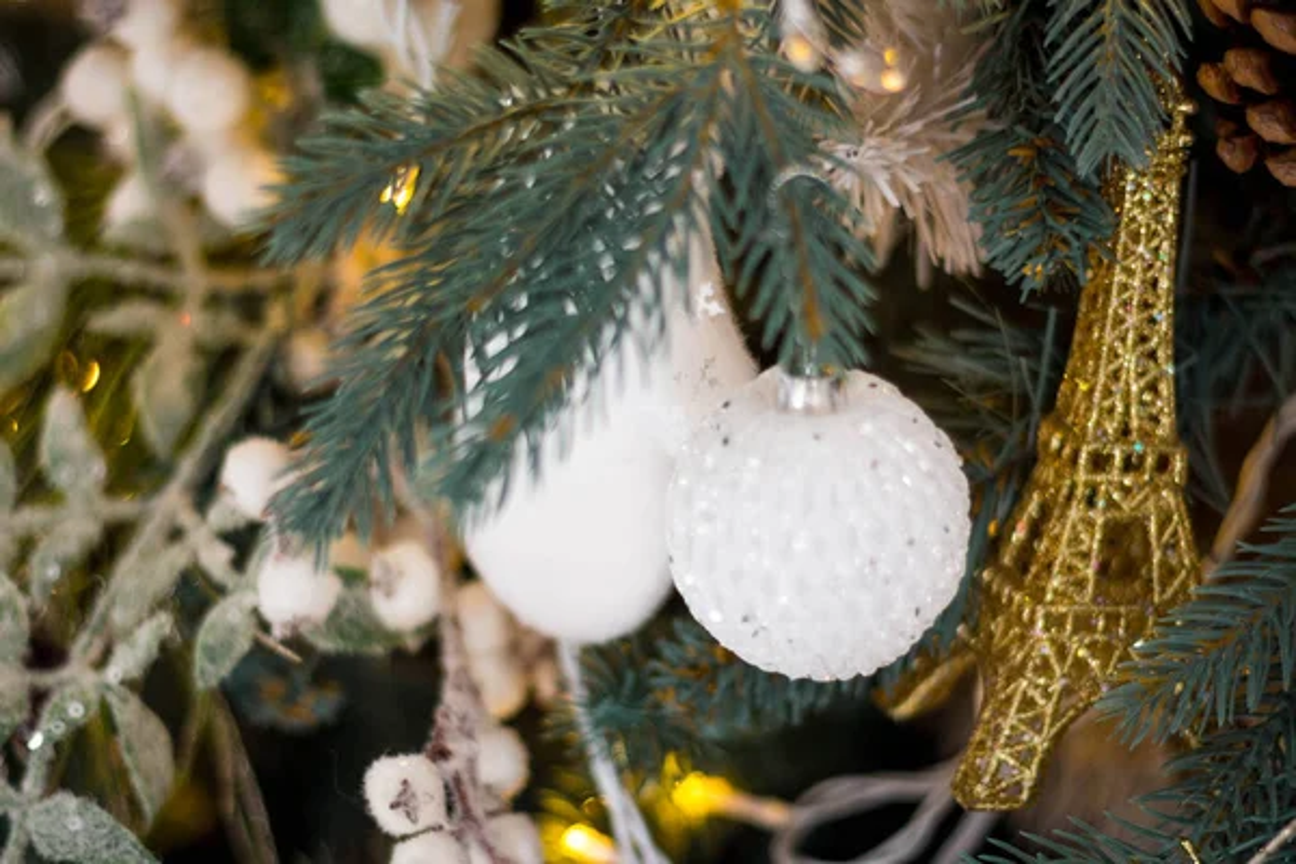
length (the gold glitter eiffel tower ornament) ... 0.143 m
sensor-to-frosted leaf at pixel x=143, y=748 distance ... 0.412 m
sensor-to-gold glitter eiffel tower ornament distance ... 0.355 m
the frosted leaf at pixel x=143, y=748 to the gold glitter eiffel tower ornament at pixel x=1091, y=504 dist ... 0.215 m
